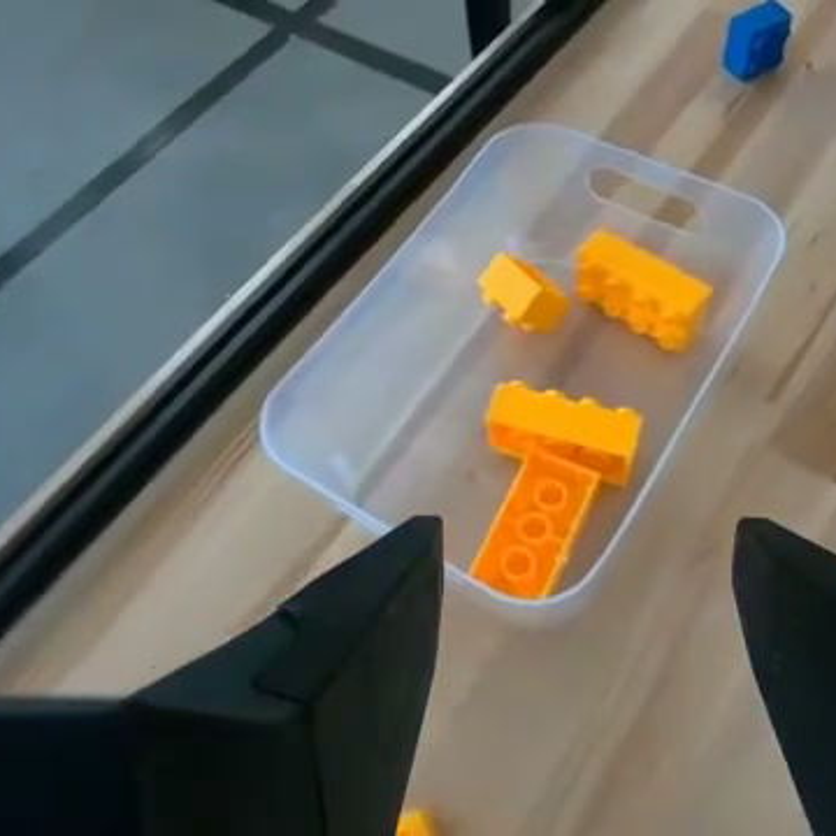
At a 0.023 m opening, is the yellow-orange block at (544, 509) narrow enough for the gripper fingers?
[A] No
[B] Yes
A
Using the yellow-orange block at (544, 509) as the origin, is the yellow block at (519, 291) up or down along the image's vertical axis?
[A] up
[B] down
A
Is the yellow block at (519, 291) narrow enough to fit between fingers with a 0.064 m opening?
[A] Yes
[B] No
A
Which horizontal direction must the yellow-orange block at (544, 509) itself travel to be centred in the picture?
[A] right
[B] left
B
